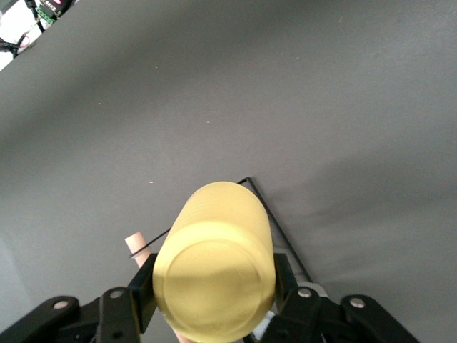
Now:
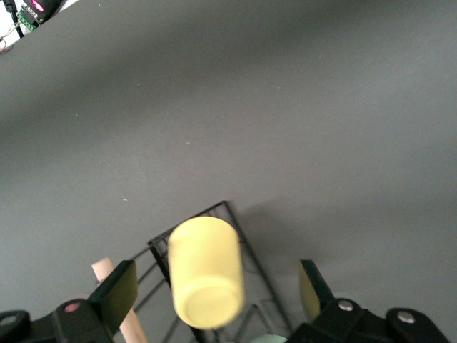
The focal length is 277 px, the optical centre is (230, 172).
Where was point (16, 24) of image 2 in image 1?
[37, 19]
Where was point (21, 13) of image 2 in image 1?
[40, 8]
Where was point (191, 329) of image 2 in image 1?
hidden
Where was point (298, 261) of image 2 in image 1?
[327, 234]
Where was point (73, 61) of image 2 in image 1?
[92, 51]
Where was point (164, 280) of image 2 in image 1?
hidden
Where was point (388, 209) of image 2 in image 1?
[420, 175]
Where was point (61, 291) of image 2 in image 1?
[98, 273]
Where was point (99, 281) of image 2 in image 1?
[133, 254]
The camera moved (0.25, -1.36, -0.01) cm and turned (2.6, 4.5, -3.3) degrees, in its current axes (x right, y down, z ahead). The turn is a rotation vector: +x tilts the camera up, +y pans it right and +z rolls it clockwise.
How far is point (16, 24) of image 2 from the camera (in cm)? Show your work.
In image 1: (37, 19)
Lens distortion: small
Without the rotation = (37, 19) rotated by (-2.6, -4.5, 3.3) degrees = (18, 15)
Parallax in y = 15 - 24 = -9 px, too small to triangulate
Depth by eye ≈ 42.8 cm
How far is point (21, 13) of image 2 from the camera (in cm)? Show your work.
In image 1: (40, 8)
Lens distortion: small
Without the rotation = (40, 8) rotated by (-2.6, -4.5, 3.3) degrees = (22, 4)
Parallax in y = 4 - 13 = -9 px, too small to triangulate
Depth by eye ≈ 42.4 cm
